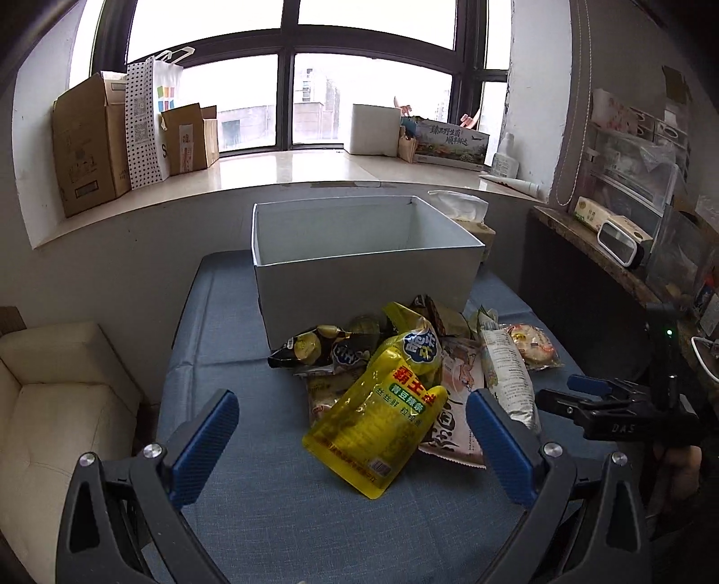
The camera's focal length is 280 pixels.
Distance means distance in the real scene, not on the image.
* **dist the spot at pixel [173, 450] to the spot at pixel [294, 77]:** 1106 millimeters
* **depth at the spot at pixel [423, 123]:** 702 millimeters
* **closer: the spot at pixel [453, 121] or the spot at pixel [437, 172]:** the spot at pixel [437, 172]
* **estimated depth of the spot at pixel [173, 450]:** 65 millimeters
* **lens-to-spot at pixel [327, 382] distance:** 270 millimeters
